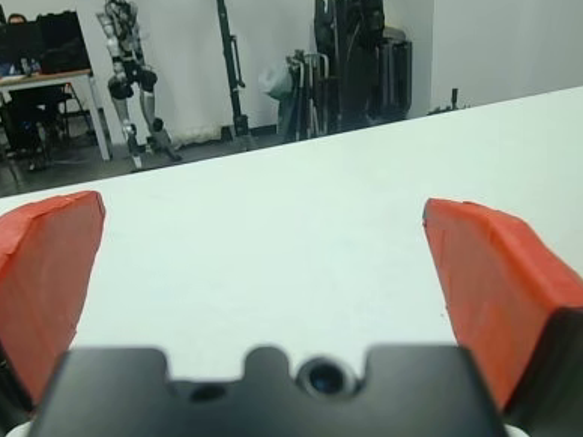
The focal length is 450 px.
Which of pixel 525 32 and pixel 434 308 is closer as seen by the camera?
pixel 434 308

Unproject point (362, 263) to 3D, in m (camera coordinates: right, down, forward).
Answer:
(0.052, 0.033, 0.334)

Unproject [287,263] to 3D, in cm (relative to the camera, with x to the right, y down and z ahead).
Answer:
(-0.3, 3.4, 33.9)

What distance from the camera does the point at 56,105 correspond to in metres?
3.506

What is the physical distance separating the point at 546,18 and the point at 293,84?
63.11 inches

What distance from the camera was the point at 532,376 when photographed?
8.1cm

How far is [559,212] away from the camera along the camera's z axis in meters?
0.388

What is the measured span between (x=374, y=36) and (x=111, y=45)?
1945mm

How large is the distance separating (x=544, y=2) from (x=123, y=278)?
11.041 ft

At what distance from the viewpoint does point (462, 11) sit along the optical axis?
2.889 m

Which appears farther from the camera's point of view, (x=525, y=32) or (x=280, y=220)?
(x=525, y=32)

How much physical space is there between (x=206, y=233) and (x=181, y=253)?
0.128 feet

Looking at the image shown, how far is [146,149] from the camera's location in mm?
3387

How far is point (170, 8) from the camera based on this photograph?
3200 millimetres

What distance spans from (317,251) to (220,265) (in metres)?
0.076

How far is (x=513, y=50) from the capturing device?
9.872 feet

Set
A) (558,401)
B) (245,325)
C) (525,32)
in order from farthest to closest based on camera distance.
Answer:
(525,32) > (245,325) > (558,401)

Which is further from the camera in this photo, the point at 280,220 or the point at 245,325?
the point at 280,220

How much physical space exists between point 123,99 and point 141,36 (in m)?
0.472

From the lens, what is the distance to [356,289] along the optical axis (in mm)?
303

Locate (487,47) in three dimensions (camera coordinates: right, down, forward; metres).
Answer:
(1.227, -1.071, 2.987)

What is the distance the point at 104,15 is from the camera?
305.0 cm

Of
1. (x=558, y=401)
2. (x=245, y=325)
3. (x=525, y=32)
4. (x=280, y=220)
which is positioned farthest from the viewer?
(x=525, y=32)
